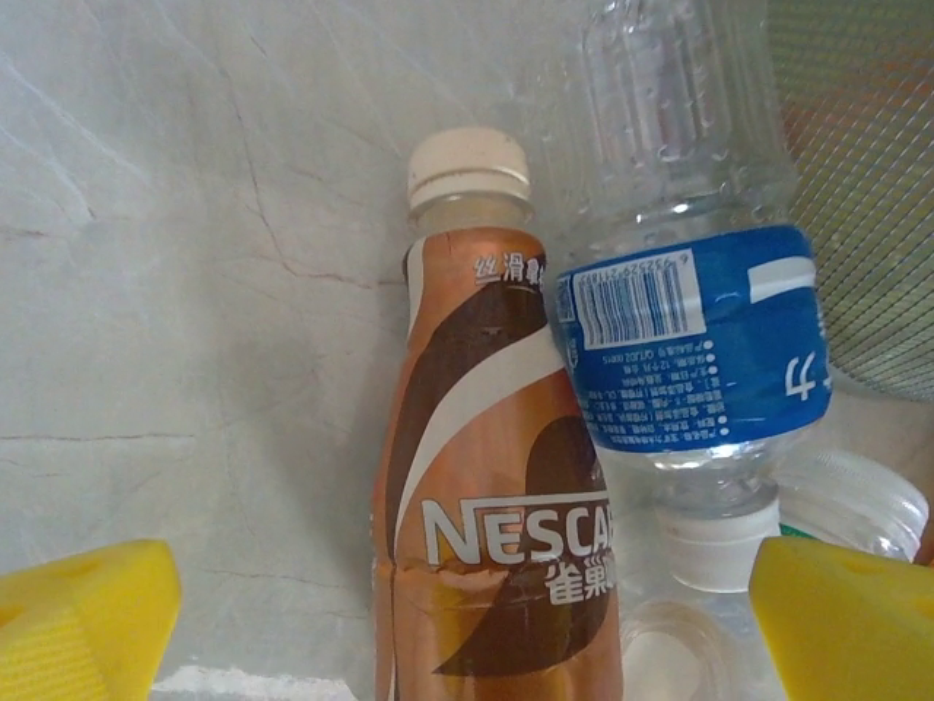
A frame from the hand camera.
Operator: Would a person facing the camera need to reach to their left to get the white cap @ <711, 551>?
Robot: Yes
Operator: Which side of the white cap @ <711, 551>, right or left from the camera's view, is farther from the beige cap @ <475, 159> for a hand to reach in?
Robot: Right
